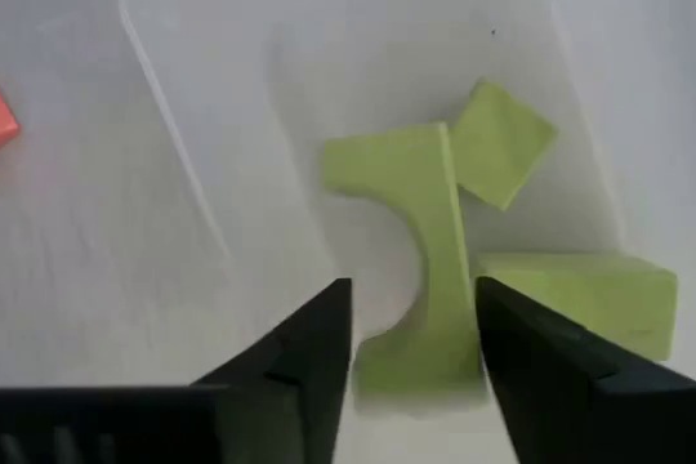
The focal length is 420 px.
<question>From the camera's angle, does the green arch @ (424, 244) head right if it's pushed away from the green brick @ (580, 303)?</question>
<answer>no</answer>
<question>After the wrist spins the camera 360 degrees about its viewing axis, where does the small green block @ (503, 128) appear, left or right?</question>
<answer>right</answer>
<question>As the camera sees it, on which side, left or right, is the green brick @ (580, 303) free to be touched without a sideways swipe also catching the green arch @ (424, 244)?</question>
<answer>right</answer>
